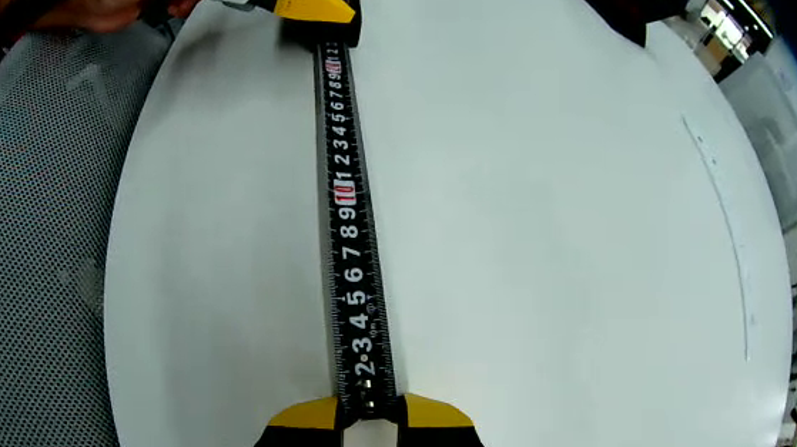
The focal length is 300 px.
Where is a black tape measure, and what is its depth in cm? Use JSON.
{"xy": [365, 383], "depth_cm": 10.5}
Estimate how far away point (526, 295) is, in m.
0.136
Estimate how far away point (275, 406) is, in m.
0.122
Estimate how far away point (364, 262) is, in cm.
12.0
